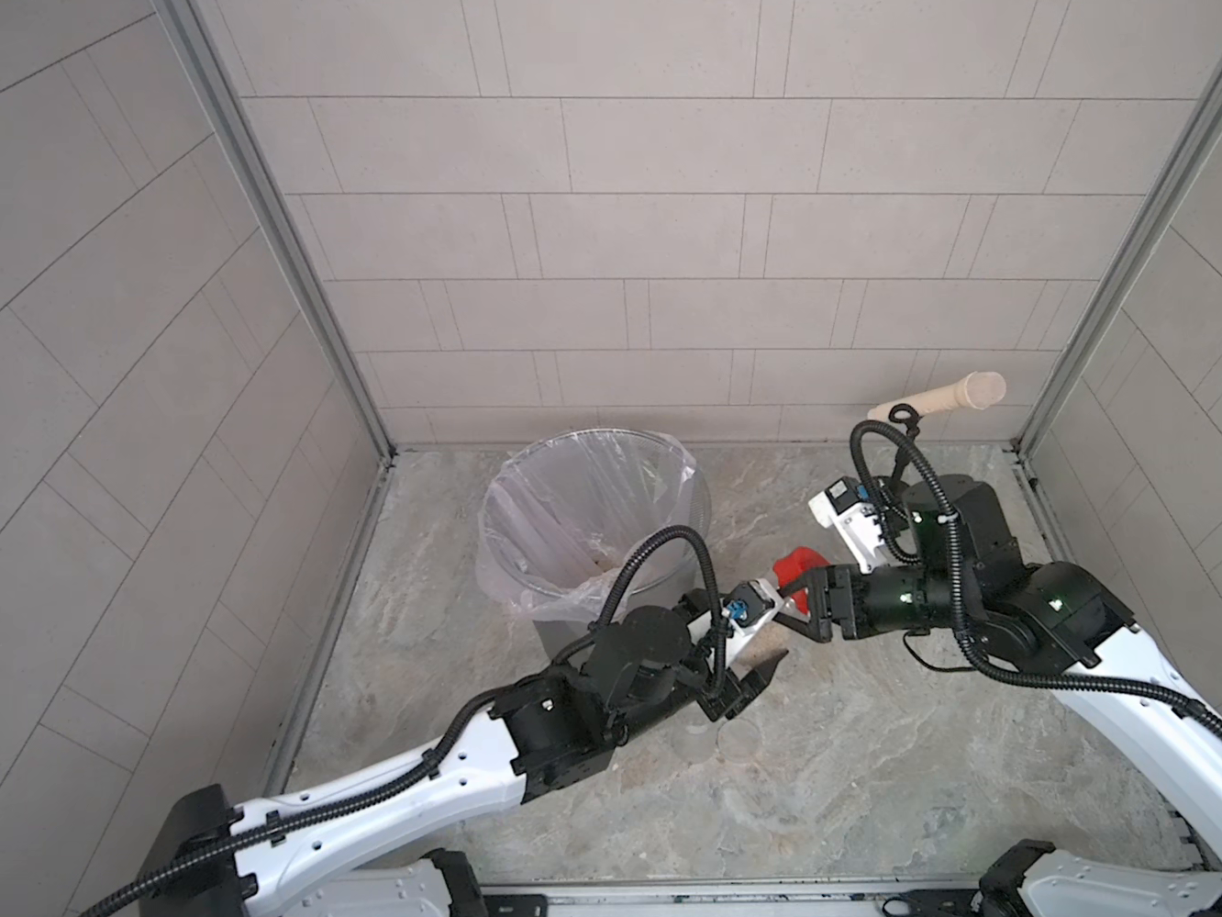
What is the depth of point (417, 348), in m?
1.096
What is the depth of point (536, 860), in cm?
79.3
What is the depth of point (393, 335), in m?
1.084
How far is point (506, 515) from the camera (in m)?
0.797
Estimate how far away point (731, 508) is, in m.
1.143
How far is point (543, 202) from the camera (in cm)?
92.8
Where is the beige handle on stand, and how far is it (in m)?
(977, 390), 0.870 m
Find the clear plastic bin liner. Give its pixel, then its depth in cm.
(560, 515), 88.9 cm
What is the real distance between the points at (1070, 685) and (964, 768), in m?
0.472
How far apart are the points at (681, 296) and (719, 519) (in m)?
0.361
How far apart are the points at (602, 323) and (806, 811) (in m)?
0.760
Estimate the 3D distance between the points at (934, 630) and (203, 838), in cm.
55.5
